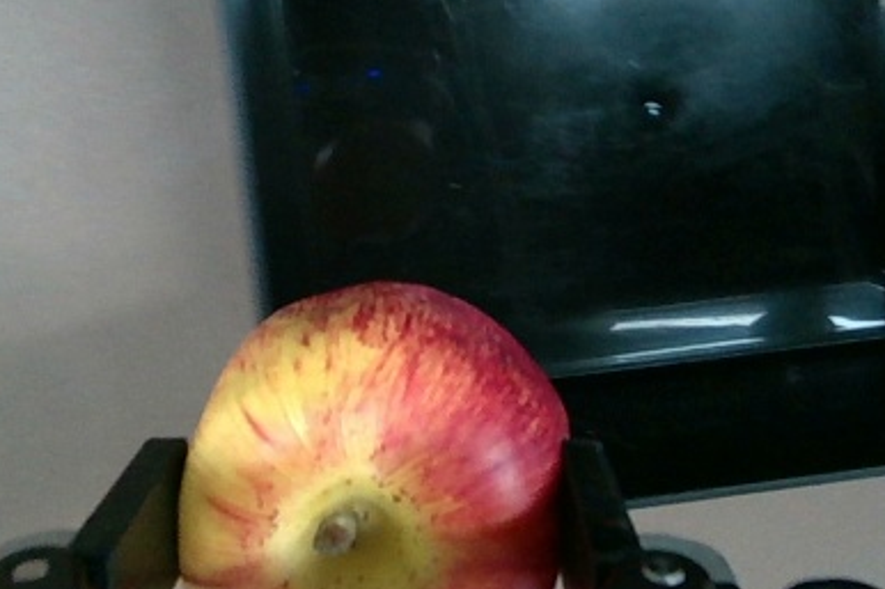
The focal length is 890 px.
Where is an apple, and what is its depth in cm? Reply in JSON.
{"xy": [377, 461], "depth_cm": 13.7}
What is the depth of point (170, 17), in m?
0.363
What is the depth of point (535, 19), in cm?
37.0
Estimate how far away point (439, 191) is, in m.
0.376
